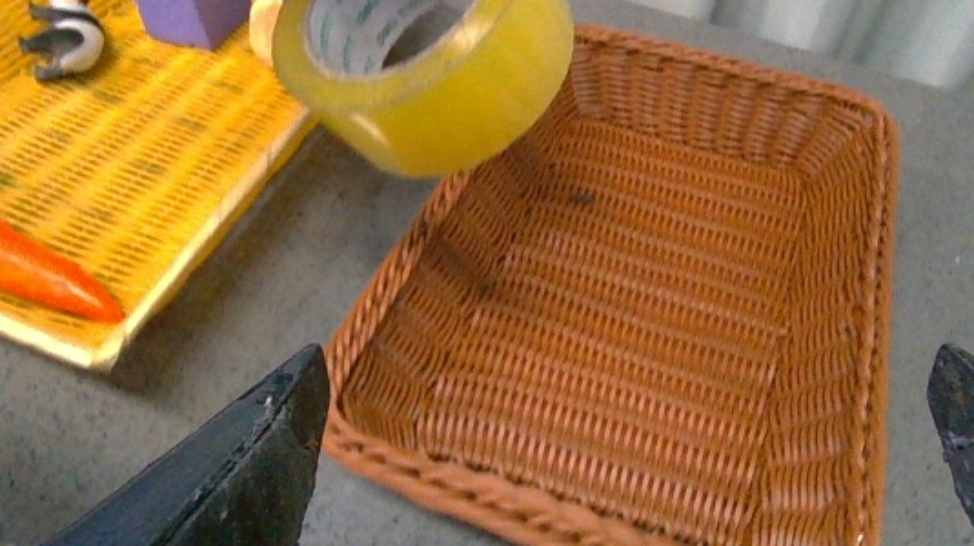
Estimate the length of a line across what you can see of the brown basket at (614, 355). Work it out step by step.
Real size ≈ 24.2 cm
Edge pixels: (390, 256), (886, 380)
Size in the image = √((886 − 390)² + (380 − 256)²) = 511 px
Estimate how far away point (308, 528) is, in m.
0.329
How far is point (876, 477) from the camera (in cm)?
29.9
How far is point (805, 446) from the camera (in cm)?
34.1
